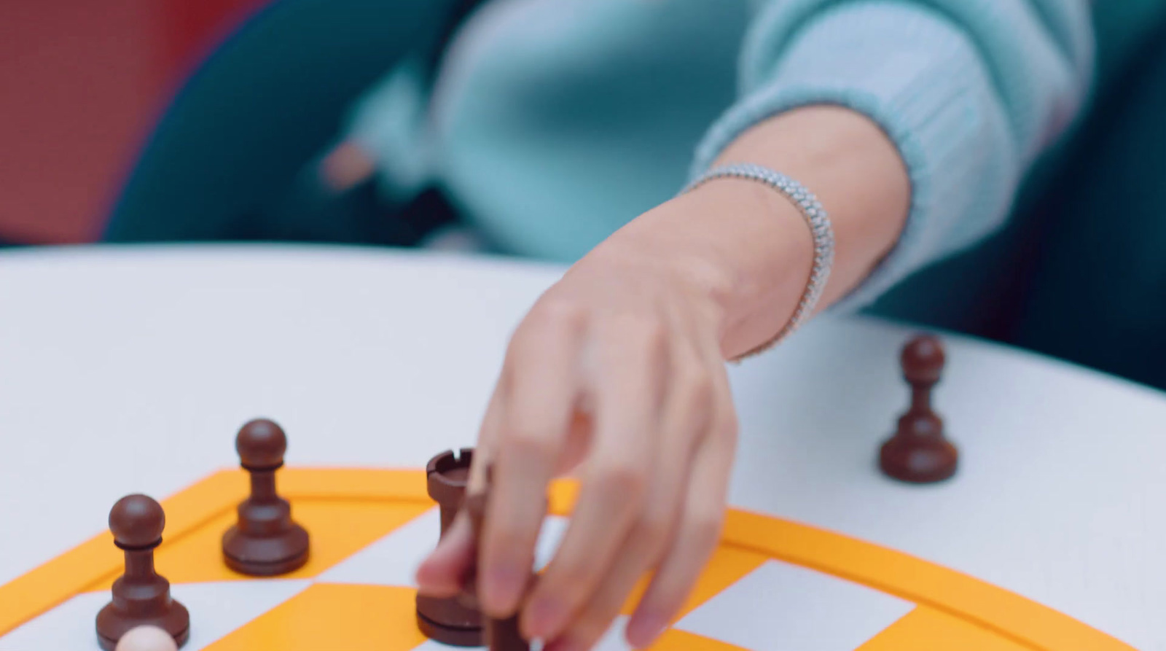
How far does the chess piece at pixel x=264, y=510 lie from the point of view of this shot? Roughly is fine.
About 54 cm
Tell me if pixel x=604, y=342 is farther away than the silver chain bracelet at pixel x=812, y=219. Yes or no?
No
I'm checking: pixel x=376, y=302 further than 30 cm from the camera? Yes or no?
Yes
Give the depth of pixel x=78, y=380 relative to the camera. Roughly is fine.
About 64 cm
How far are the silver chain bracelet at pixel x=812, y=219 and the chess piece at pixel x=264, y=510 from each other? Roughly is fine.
About 19 cm
